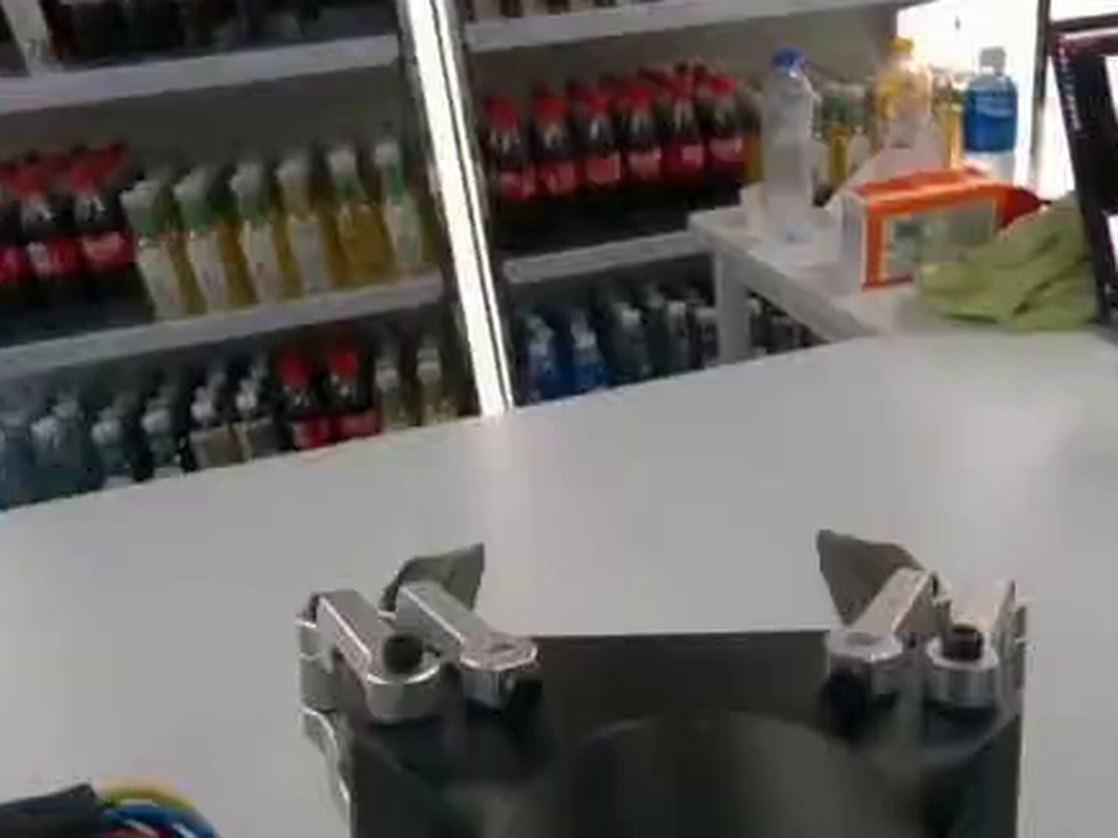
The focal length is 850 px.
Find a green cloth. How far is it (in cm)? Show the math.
Pixel: (1016, 284)
Edge pixels: (949, 316), (1088, 256)
Size in pixels = √((1088 - 949)² + (316 - 256)²) = 151 px
Physical size ≈ 12.2 cm
Distance = focal length · physical size / size in pixels = 850 · 12.2 / 151 = 68.7 cm
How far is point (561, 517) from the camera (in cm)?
50.7
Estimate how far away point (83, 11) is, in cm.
116.6
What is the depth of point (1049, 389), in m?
0.595
